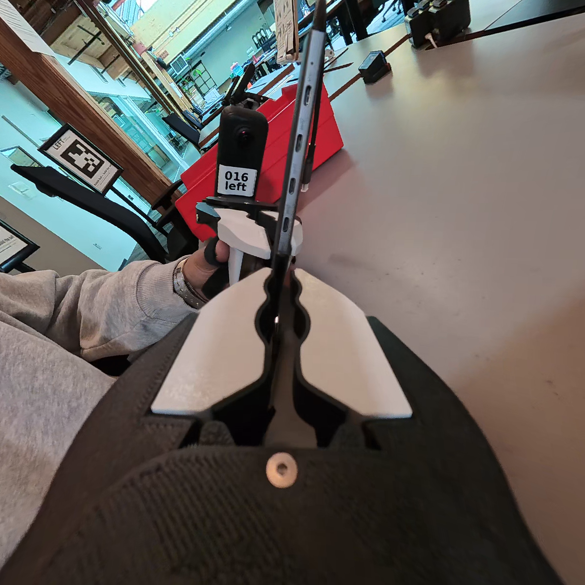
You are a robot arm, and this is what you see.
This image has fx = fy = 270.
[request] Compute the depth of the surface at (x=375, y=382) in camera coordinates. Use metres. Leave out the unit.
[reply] 0.073
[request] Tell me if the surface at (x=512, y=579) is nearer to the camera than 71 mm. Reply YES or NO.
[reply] YES
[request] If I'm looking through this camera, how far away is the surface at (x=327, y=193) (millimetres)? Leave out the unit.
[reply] 373
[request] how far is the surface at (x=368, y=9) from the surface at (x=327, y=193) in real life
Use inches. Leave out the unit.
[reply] 134.3
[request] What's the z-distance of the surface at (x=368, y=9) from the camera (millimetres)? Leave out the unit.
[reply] 2504
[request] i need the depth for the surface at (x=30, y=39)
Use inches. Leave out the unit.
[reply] 48.3
